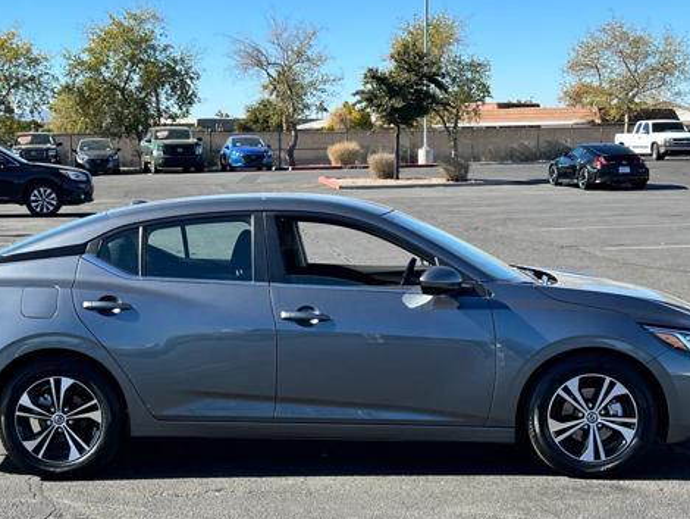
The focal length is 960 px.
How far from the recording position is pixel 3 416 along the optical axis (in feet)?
17.0

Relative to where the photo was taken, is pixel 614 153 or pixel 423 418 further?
pixel 614 153

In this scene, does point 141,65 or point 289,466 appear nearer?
point 289,466

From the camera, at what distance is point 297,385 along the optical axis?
5094 mm

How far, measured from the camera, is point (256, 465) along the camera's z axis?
217 inches

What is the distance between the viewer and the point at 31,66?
5284cm

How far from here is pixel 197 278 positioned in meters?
5.23

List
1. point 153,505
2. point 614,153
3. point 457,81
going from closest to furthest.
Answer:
point 153,505
point 614,153
point 457,81

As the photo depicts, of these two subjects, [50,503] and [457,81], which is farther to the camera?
[457,81]

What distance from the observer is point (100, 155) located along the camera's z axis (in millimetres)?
44410

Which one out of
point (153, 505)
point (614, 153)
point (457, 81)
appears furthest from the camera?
point (457, 81)

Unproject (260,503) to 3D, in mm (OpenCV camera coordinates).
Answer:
(-433, 1250, 4891)

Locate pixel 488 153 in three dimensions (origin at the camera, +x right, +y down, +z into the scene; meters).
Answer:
(8.05, -5.94, 54.58)

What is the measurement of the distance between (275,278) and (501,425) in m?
1.44

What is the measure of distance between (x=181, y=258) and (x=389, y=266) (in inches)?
48.2

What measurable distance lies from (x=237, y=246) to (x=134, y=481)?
1.42 metres

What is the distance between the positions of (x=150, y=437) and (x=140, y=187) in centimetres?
2988

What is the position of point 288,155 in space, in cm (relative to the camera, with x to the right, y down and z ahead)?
(-310, -571, 5286)

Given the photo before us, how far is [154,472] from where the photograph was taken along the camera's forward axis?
5.41 m

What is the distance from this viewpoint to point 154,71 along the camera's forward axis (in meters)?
55.3

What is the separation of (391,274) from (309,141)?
1951 inches

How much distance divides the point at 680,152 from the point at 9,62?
35.1 m

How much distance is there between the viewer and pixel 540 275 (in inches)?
228
